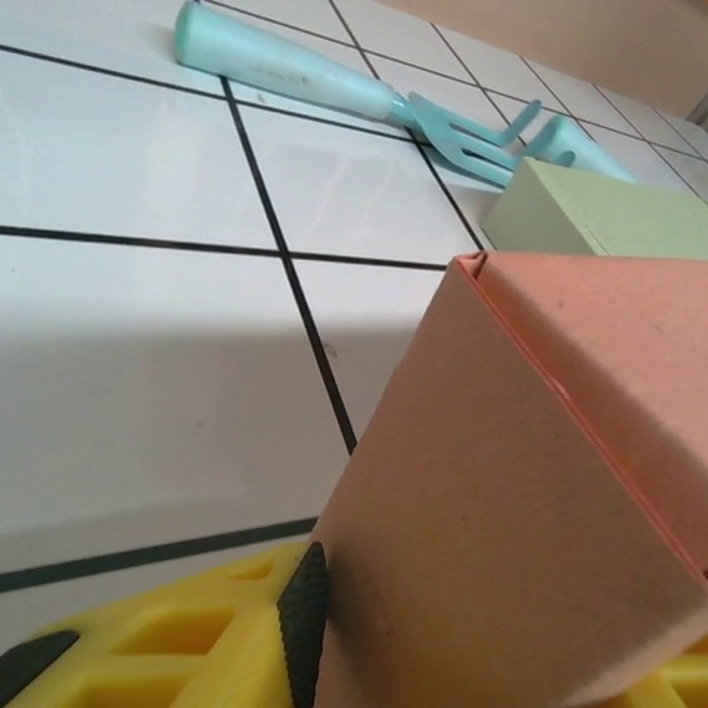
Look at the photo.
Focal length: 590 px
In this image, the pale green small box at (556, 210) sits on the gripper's right.
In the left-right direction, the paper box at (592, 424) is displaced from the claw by 15 millimetres right.
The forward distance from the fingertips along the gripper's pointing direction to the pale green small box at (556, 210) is 178 millimetres.
